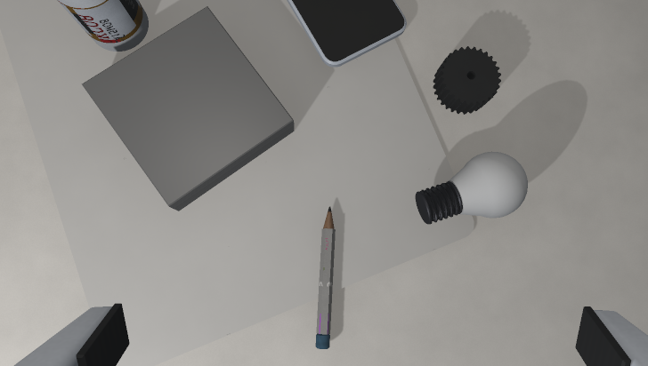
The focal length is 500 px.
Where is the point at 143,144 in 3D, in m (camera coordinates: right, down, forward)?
(-0.125, -0.027, 0.347)

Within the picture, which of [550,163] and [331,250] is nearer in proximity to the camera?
[331,250]

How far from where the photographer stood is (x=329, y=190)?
1.241ft

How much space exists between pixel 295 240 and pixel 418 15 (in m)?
0.212

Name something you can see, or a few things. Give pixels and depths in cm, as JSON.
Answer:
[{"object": "bottle", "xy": [100, 4], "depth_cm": 32.6}, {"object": "bulb", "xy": [477, 190], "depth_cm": 34.1}, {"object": "pencil", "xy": [326, 283], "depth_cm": 35.7}, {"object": "box", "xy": [190, 108], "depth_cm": 35.3}, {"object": "gear", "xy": [466, 80], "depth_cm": 37.6}, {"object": "phone", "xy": [341, 10], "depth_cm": 39.5}]

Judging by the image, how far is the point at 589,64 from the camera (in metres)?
0.410

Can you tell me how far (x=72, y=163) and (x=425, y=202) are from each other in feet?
0.853

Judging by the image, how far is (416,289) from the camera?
1.218ft

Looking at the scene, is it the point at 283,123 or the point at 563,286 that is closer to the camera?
the point at 283,123

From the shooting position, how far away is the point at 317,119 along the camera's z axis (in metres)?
0.387

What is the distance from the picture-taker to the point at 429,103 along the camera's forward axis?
0.397 meters

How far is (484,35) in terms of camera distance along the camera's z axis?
0.409 meters

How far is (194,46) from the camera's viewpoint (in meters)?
0.361

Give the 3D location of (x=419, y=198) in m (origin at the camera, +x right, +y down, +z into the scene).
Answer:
(0.069, 0.011, 0.352)

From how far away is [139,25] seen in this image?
376 millimetres

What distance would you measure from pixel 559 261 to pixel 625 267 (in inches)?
2.11

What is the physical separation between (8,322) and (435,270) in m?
0.308
